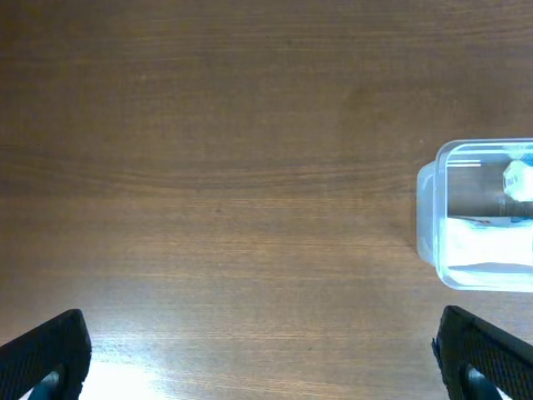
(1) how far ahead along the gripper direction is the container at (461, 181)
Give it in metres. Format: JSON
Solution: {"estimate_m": 0.31}
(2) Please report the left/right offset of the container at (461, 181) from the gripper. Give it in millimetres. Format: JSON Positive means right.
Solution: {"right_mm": 223}
